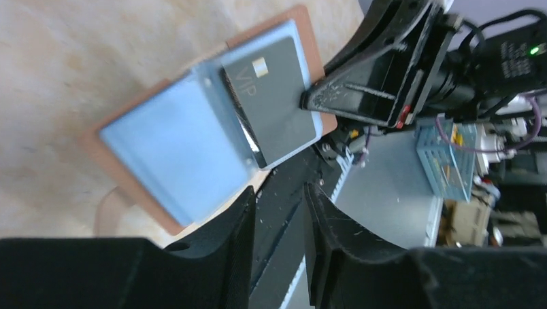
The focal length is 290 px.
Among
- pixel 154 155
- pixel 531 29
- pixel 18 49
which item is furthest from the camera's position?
pixel 531 29

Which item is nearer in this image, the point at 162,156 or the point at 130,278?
the point at 130,278

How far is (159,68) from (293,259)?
10.84 inches

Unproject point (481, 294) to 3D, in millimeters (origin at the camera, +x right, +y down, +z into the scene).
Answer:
(23, 15, 31)

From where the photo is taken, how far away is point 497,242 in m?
3.536

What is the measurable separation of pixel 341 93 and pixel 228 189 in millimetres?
111

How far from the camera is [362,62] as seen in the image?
8.44 inches

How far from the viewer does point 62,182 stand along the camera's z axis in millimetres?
217

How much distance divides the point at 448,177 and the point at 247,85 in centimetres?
73.3

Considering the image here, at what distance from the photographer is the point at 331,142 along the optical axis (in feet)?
1.468

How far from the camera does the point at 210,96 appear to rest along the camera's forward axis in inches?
7.09

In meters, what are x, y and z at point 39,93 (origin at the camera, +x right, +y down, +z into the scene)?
(-0.165, -0.043, 0.211)

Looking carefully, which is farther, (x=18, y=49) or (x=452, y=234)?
(x=452, y=234)

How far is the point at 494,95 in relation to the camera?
0.833ft

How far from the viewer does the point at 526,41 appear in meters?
0.226

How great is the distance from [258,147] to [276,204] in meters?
0.174

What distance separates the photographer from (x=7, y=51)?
20.0 cm

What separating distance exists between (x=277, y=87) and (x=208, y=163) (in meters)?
0.069

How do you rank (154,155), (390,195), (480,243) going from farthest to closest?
(480,243) > (390,195) > (154,155)

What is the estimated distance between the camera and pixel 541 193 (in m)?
3.469

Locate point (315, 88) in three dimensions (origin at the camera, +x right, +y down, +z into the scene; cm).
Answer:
(3.0, -4.7, 20.8)

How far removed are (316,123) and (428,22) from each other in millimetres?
114
